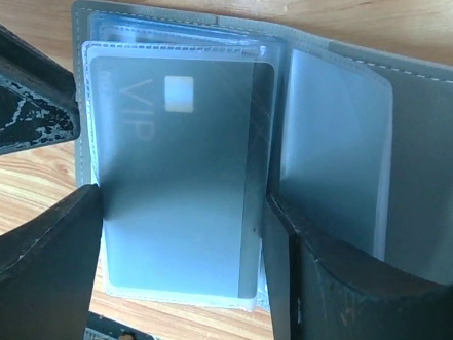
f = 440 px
Right now, the grey credit card marked VIP at pixel (179, 179) is 0.4 in from the gripper tips.
